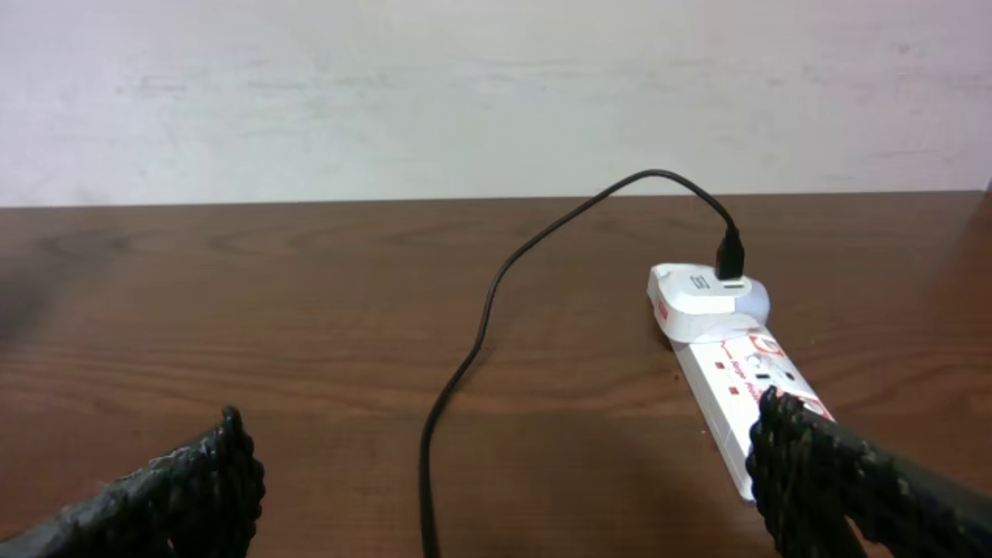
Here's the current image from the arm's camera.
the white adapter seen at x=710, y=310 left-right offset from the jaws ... Right 5.5 inches
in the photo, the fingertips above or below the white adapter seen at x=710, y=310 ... Below
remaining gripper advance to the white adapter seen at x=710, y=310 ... 8.4 inches
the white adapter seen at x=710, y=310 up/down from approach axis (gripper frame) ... Down 3.3 inches
